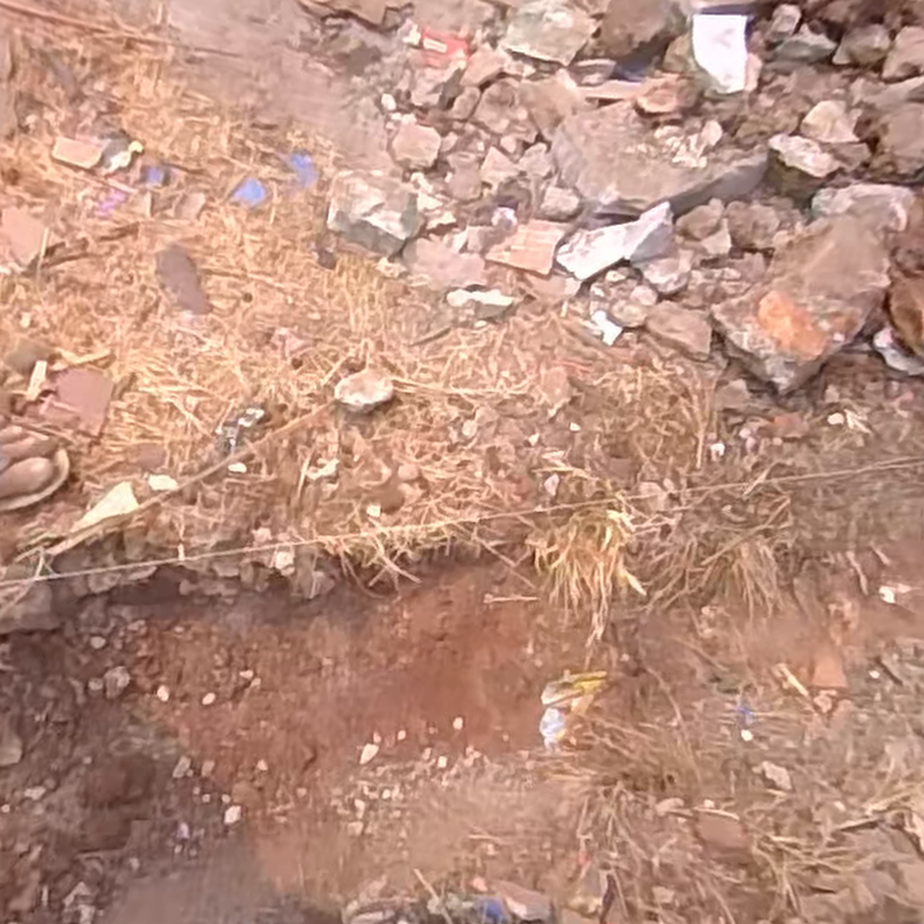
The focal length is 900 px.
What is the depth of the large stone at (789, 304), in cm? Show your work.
Opposite edges: (736, 358), (885, 235)
True size ≈ 26.1 cm
Apparent size = √((885 − 736)² + (358 − 235)²) = 193 px
Depth = focal length × true size / apparent size = 900 × 26.1 / 193 = 121.7 cm
